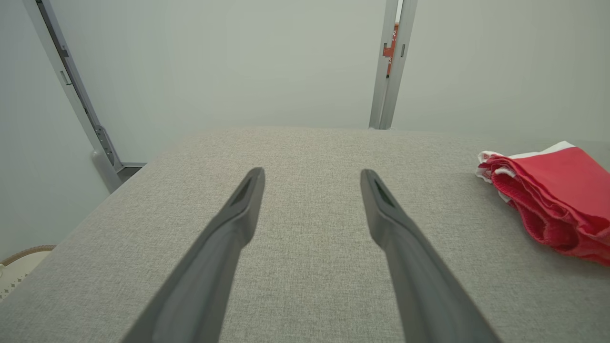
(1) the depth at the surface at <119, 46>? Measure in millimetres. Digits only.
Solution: 705
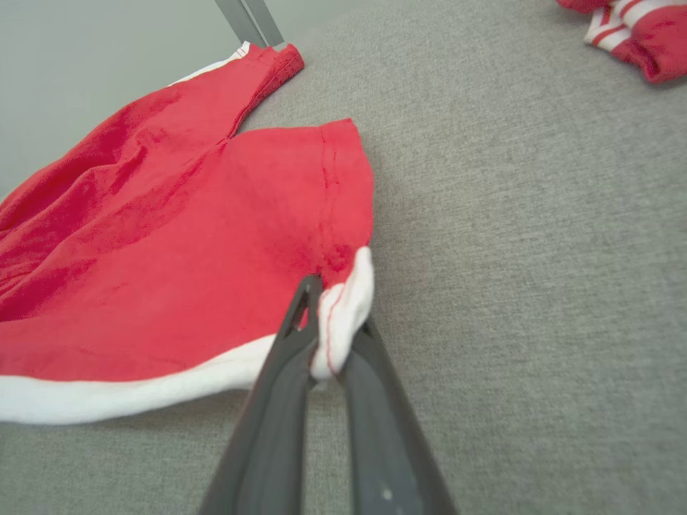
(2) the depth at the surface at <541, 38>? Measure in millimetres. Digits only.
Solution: 193
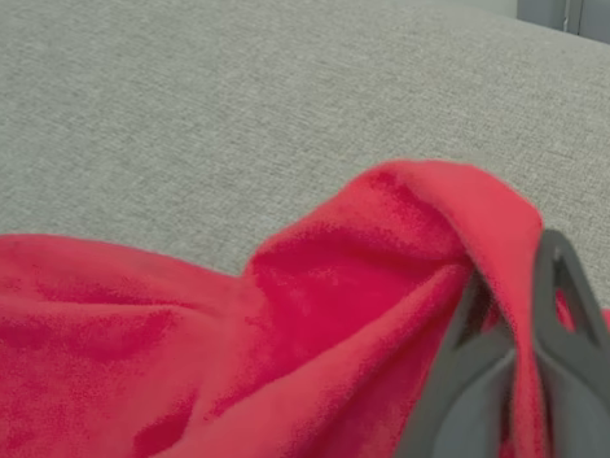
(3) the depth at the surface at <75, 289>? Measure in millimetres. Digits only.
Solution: 202
